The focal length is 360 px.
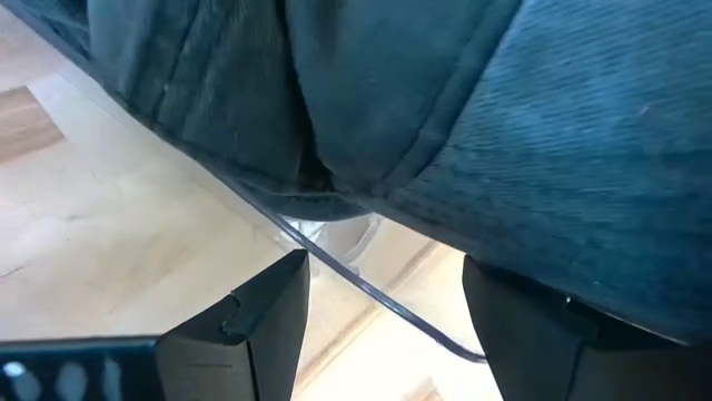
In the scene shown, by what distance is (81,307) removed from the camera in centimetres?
13.7

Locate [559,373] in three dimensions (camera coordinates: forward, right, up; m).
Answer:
(0.066, 0.037, -0.031)

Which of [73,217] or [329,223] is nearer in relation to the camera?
[73,217]

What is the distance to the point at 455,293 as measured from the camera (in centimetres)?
23.2

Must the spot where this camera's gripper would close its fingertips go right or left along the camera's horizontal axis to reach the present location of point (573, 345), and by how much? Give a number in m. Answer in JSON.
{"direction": "right", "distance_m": 0.027}

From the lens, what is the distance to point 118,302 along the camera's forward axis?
143mm

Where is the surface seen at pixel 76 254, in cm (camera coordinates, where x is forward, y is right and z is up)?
(13.8, -10.9, -2.0)

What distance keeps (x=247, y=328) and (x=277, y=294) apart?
0.044ft

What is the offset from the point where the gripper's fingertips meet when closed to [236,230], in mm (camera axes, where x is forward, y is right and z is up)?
(59, -67, 7)

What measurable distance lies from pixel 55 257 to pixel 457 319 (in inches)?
8.28

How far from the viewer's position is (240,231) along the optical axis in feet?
0.554

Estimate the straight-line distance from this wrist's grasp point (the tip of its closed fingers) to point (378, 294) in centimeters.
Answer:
10.0

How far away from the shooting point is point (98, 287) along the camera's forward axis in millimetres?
140

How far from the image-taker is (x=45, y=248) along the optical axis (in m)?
0.133

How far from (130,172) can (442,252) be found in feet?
0.572

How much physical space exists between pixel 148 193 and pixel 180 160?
0.062ft

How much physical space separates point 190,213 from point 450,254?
15.5 cm

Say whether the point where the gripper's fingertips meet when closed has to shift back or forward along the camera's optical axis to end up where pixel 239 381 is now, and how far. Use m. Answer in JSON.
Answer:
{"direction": "back", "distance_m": 0.054}

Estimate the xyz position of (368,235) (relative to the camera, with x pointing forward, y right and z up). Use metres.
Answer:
(0.203, 0.005, -0.018)

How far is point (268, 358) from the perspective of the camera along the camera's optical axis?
2.67 inches

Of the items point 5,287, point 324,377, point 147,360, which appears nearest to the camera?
point 147,360

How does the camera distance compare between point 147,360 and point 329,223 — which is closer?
point 147,360

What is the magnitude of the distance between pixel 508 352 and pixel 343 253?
0.395ft

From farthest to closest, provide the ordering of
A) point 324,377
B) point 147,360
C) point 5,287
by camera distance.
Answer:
point 324,377 > point 5,287 > point 147,360

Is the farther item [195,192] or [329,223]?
[329,223]

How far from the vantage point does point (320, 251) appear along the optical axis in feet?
0.618

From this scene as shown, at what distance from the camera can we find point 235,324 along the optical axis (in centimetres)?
6.2
